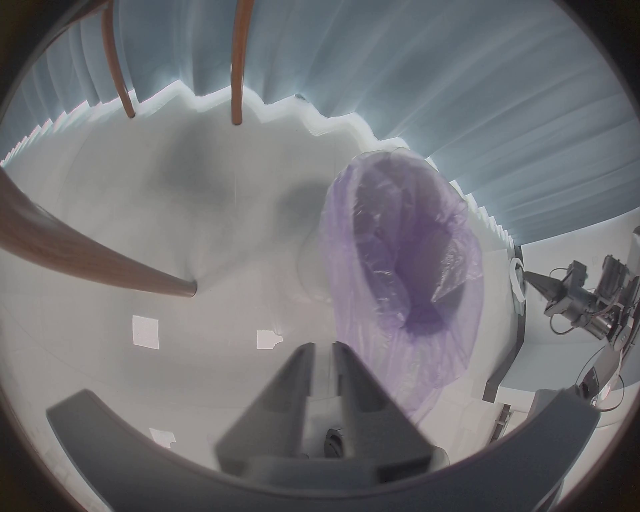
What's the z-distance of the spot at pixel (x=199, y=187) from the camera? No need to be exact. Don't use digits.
thirty-one centimetres

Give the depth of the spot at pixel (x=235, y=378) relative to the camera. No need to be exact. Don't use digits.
twenty-eight centimetres

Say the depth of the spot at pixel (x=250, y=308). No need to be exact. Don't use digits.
thirty-two centimetres

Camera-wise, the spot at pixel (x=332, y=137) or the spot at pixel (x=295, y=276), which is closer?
the spot at pixel (x=295, y=276)

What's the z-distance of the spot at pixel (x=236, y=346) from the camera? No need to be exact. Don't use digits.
thirty centimetres

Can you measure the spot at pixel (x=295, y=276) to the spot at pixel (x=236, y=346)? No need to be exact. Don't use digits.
nineteen centimetres

